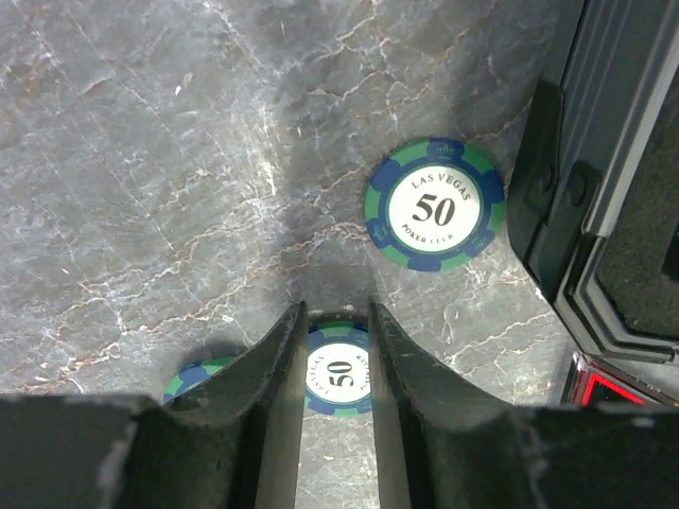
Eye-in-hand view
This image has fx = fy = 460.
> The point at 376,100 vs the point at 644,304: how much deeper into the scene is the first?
~3.5cm.
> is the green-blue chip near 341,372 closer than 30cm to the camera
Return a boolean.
True
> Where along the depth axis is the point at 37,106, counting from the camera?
~12.7cm.
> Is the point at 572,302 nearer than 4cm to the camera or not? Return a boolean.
False
